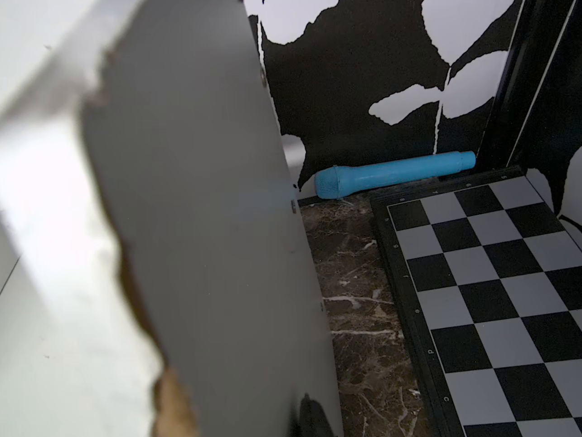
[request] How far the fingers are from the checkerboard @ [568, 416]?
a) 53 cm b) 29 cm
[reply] b
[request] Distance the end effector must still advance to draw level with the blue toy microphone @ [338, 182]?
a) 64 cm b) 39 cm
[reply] b
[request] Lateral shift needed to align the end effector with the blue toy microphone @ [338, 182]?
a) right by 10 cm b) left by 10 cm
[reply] a
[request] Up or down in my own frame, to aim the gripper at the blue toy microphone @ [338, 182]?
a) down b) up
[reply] a
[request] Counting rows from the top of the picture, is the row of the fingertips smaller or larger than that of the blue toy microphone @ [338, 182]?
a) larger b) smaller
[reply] a
